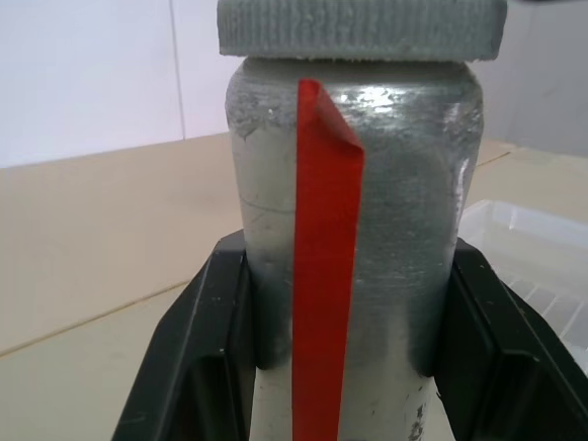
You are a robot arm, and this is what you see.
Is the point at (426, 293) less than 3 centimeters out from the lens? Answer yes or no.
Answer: no
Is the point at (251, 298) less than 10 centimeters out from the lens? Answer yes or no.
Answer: yes
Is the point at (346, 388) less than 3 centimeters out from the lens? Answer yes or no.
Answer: no
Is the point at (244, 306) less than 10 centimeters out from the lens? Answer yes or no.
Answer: yes
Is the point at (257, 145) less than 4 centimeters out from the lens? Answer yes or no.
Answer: no
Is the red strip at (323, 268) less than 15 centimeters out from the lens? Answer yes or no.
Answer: yes
